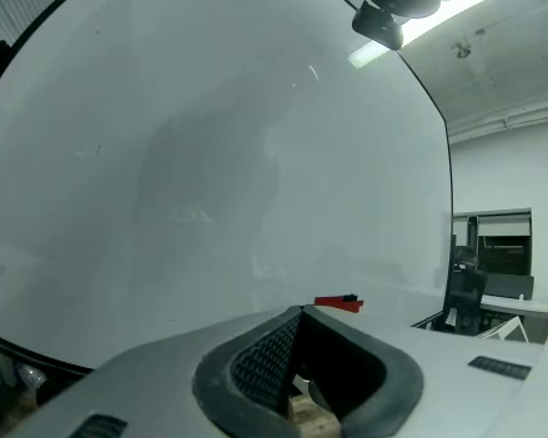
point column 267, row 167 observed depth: 19.6 cm
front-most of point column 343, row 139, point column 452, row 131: Point column 343, row 139
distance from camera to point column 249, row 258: 18.5 cm
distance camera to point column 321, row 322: 8.1 cm
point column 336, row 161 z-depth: 24.0 cm
